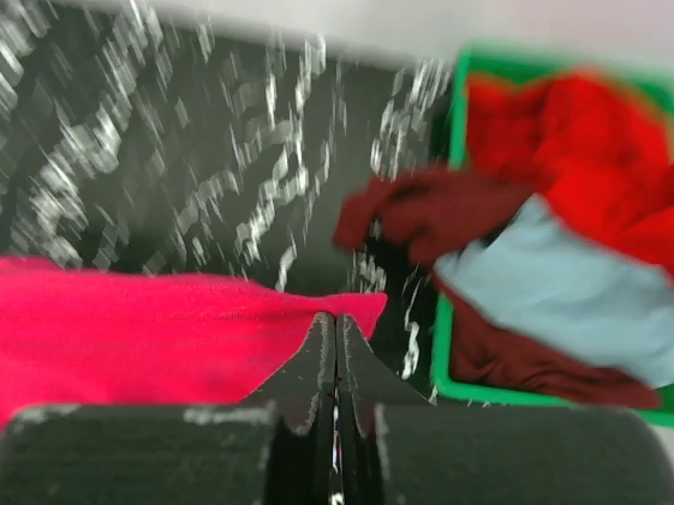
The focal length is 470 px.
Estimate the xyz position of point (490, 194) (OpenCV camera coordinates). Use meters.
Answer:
(0.127, -0.047, 0.388)

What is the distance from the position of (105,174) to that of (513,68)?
457 mm

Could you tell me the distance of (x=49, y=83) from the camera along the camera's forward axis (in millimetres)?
532

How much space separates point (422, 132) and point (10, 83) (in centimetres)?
46.7

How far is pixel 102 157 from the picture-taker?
507mm

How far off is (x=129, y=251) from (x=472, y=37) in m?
0.434

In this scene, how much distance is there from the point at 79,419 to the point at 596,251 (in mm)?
403

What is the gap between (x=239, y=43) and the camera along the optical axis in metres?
0.564

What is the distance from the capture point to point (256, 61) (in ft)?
1.828

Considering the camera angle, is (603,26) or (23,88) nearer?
(603,26)

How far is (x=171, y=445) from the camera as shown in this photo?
32 mm

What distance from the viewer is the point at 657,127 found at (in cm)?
41.0

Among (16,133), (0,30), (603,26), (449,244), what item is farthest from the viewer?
(0,30)

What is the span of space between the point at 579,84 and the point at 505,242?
0.178 metres

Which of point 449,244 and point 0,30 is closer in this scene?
point 449,244

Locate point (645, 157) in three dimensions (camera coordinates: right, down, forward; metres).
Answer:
(0.266, -0.082, 0.400)

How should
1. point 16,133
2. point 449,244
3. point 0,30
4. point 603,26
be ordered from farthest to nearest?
point 0,30 → point 16,133 → point 603,26 → point 449,244

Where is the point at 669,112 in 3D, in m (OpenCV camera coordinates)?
(0.359, -0.151, 0.502)

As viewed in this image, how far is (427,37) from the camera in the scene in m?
0.536

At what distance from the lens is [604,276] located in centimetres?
37.4

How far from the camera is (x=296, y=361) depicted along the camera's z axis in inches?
4.06

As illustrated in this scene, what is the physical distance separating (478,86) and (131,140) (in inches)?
14.72

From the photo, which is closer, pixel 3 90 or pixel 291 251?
pixel 291 251
